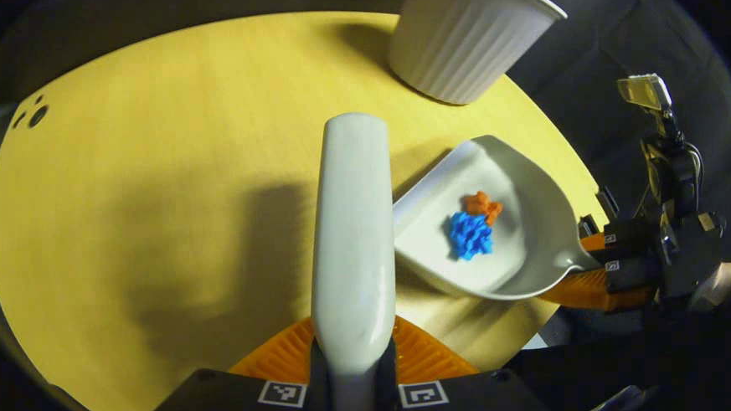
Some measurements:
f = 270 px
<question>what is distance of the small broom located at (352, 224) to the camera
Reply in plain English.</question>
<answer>Close to 0.117 m.</answer>
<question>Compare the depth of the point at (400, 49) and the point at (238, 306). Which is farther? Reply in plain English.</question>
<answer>The point at (400, 49), by depth.</answer>
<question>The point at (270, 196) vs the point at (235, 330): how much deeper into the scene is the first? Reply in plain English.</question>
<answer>I'd say 0.045 m.</answer>
